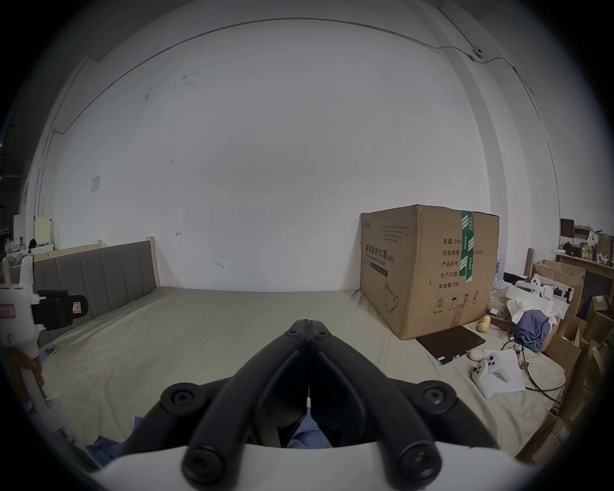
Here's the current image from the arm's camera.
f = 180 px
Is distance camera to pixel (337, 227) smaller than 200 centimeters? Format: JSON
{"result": true}

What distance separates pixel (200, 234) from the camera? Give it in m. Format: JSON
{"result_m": 1.095}

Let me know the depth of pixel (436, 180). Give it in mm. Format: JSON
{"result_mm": 1096}

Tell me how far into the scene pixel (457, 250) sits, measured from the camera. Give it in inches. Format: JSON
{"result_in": 20.6}

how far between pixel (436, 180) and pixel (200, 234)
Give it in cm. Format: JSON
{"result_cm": 174.9}

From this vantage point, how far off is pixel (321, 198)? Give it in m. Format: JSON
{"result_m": 1.099}

